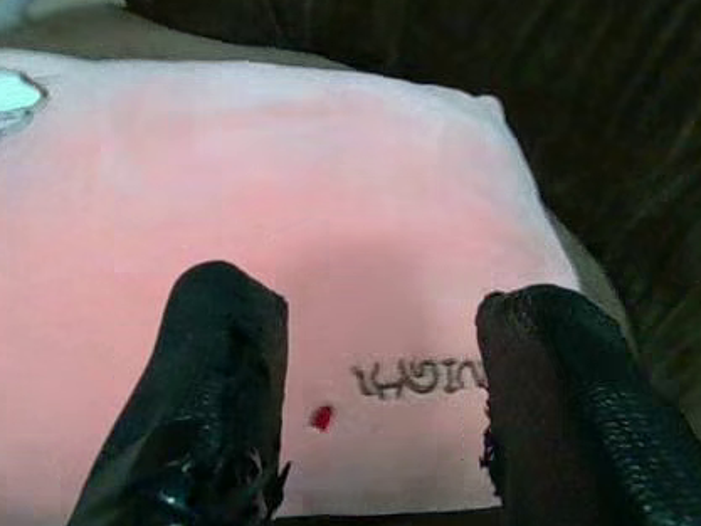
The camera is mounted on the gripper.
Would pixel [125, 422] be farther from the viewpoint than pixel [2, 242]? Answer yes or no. no
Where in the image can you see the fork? fork not visible
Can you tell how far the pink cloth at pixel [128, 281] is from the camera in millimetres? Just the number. 276
